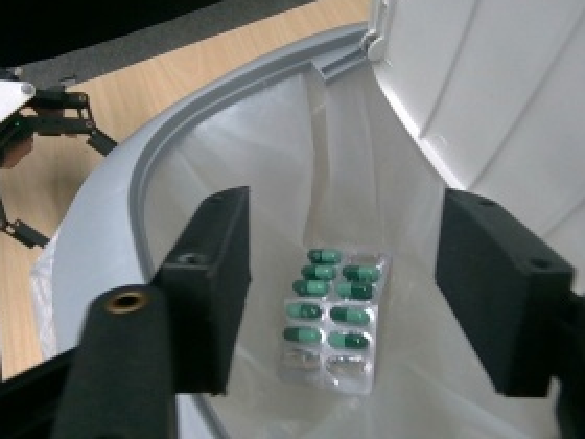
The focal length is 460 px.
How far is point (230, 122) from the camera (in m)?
0.204
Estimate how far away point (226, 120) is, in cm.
20.2
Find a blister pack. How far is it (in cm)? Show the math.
Location: (329, 312)
Endpoints: (322, 387), (342, 249)
Span in pixels = √((342 − 322)² + (387 − 249)²) = 139 px
True span ≈ 7.7 cm
Distance from the camera = focal length × true span / span in pixels = 460 × 7.7 / 139 = 25.5 cm
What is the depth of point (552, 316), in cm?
7.1
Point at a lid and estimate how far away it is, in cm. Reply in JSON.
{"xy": [554, 47], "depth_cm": 12.6}
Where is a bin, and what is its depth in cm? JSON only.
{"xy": [533, 84], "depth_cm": 13.9}
